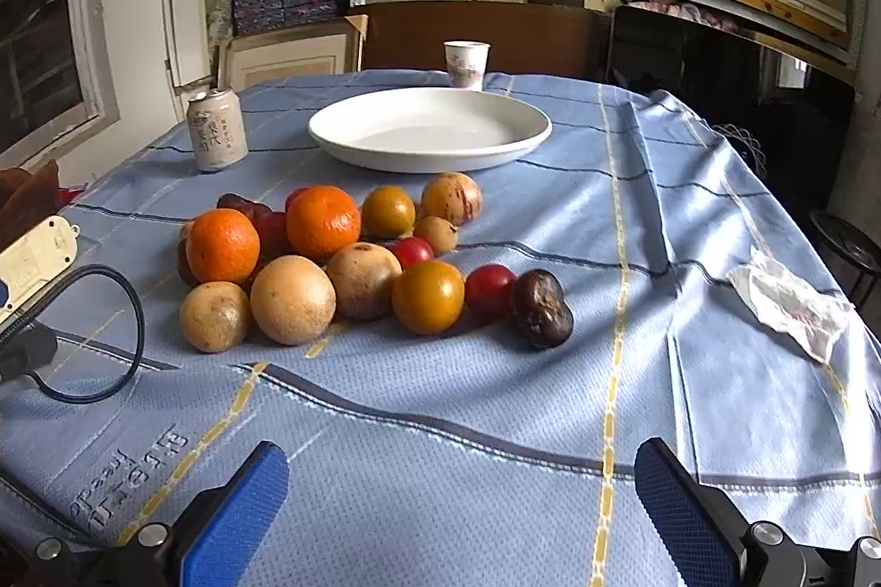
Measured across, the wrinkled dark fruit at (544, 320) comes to 1.1 inches.
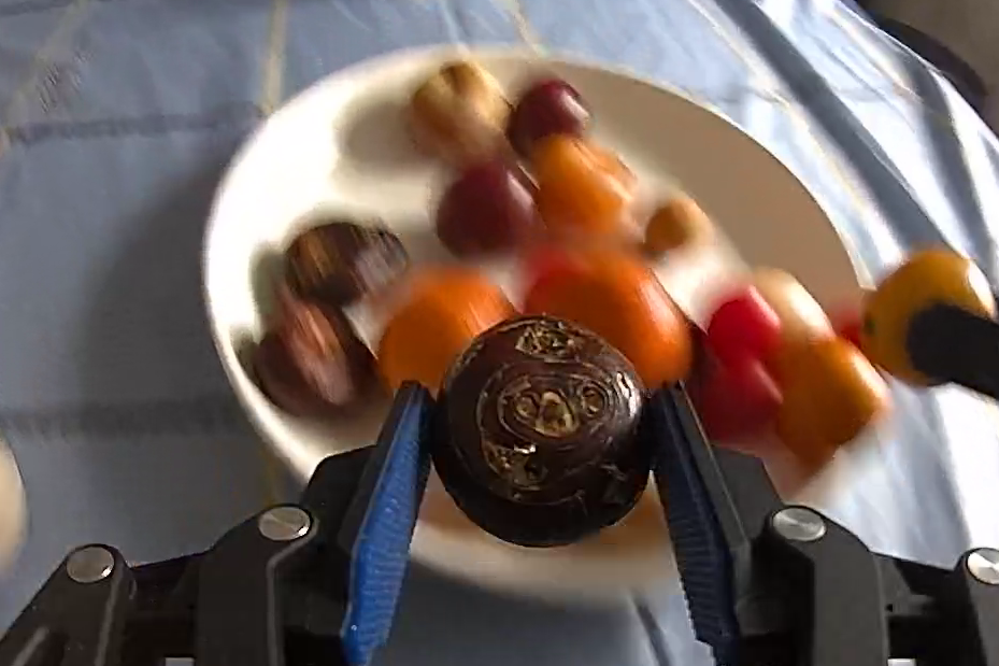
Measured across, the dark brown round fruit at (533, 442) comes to 1.4 inches.
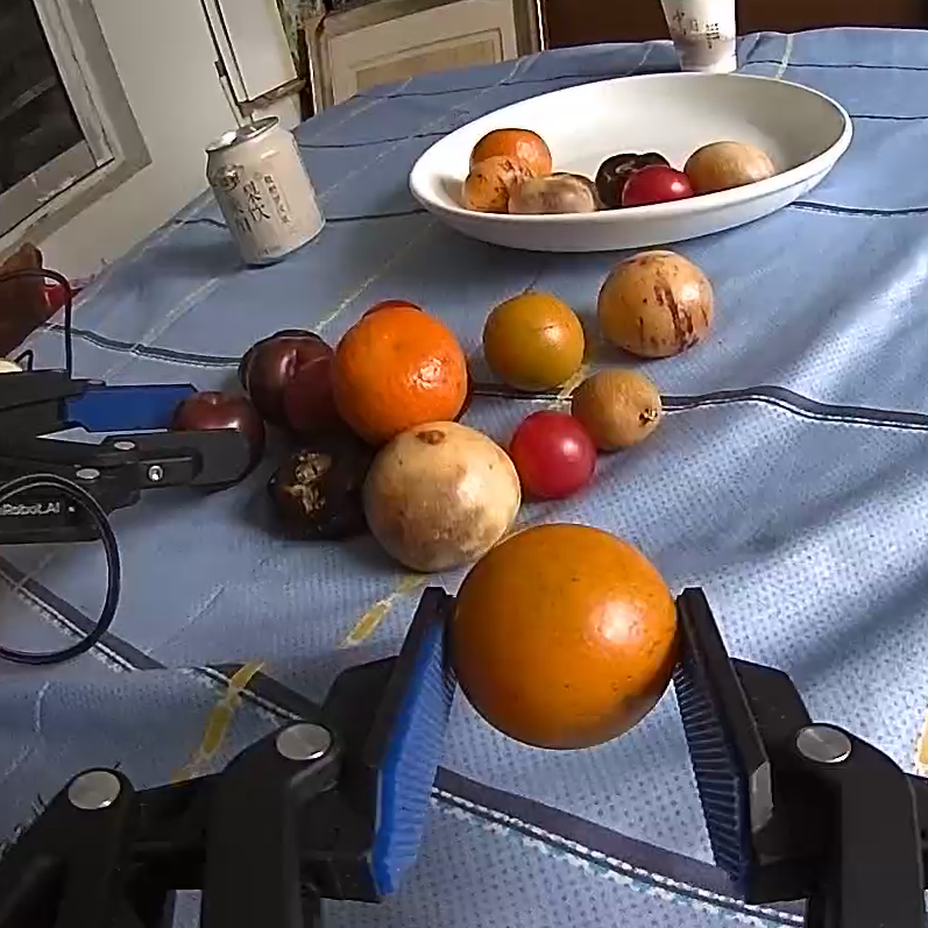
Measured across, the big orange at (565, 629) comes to 1.4 inches.
